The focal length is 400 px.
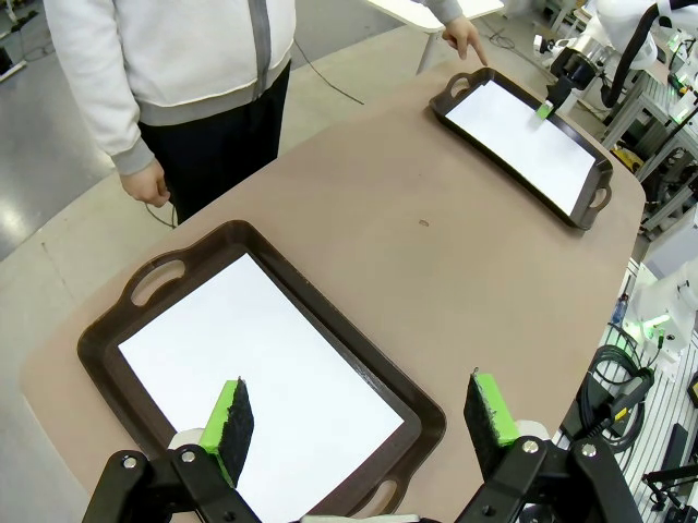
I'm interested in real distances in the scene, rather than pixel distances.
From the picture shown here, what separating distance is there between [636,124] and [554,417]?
2.38 meters

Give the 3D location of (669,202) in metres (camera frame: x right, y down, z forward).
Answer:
(1.776, -0.359, 1.638)

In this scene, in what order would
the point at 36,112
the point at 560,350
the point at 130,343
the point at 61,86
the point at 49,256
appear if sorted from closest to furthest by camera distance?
the point at 130,343
the point at 560,350
the point at 49,256
the point at 36,112
the point at 61,86

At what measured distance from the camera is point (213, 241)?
1.655 feet

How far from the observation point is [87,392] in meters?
0.40

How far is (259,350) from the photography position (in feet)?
1.53

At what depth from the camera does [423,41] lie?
2.35 m

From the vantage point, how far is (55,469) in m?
1.00

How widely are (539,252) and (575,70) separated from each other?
39.9 centimetres

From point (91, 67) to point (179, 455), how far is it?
53.0 cm

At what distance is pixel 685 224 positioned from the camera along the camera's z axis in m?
1.37

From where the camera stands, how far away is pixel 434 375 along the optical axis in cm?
49.4

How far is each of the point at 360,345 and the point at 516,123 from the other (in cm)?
60.4

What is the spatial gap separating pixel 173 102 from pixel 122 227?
1137 mm

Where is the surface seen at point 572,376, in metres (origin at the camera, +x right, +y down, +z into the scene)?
(0.346, 0.169, 0.524)

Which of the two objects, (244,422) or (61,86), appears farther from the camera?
(61,86)

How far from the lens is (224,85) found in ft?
1.88

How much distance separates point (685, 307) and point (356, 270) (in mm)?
758

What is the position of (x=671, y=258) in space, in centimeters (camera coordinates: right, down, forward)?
(160.8, -4.1, 148.7)

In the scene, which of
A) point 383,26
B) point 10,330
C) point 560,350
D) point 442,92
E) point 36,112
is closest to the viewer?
point 560,350

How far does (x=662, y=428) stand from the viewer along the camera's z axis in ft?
2.12

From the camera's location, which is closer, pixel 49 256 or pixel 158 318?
pixel 158 318

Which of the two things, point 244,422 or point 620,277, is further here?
point 620,277
